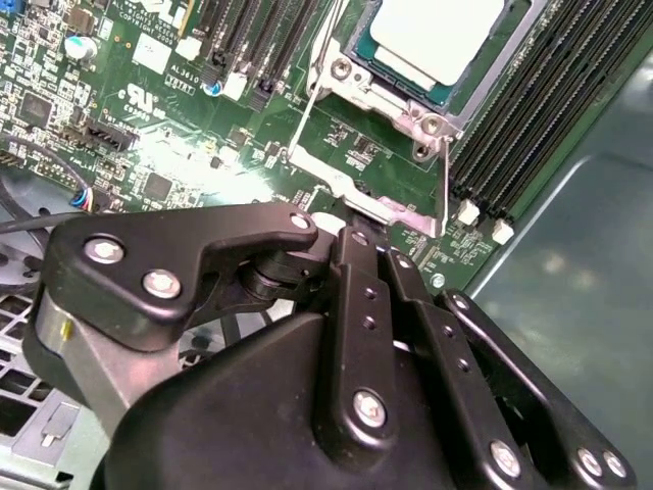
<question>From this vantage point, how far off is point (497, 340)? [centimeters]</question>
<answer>Its depth is about 10.9cm.</answer>
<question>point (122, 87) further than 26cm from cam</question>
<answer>No.</answer>
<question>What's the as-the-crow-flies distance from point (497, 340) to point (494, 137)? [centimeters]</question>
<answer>It's about 11.2cm.</answer>
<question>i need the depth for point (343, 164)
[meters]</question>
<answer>0.189m.</answer>
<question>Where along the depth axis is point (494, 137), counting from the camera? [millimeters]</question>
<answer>Maybe 186mm.</answer>
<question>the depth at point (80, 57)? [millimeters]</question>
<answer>It's 159mm away.</answer>
